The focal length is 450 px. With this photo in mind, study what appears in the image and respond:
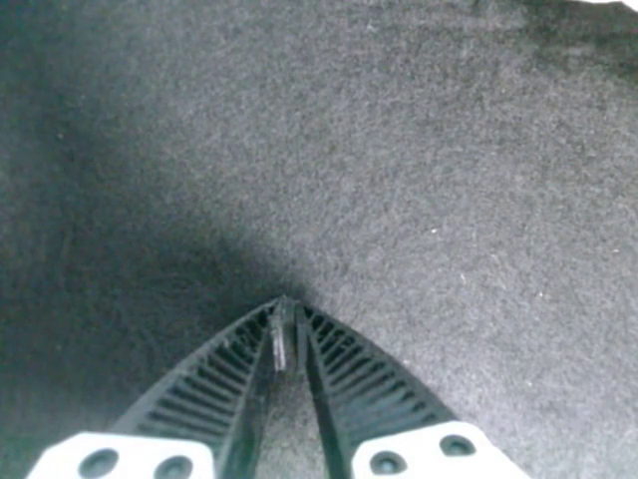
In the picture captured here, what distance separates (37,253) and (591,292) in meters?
0.15

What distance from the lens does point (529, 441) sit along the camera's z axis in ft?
0.43

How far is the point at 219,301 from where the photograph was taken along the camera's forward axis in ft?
0.39

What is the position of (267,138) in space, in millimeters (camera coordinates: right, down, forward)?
(-13, -26, 126)

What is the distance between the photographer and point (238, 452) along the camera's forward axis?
85 millimetres

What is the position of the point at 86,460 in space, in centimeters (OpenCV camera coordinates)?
(-3.6, 3.6, 7.2)

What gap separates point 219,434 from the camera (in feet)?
0.27

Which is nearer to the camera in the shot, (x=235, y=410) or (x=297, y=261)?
(x=235, y=410)

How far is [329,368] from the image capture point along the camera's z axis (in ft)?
0.31

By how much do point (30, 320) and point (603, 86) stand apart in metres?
0.17

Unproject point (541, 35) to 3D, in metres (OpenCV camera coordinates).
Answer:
(0.067, -0.058, 0.134)

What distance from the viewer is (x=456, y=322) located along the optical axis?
0.429 feet

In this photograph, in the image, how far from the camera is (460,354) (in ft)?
0.43

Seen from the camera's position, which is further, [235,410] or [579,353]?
[579,353]

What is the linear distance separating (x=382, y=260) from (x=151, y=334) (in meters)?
0.07

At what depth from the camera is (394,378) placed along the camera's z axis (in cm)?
9.2

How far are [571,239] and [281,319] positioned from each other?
0.09 metres

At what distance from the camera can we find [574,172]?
134 millimetres

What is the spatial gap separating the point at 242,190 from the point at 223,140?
0.01 m

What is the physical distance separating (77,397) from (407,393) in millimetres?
84
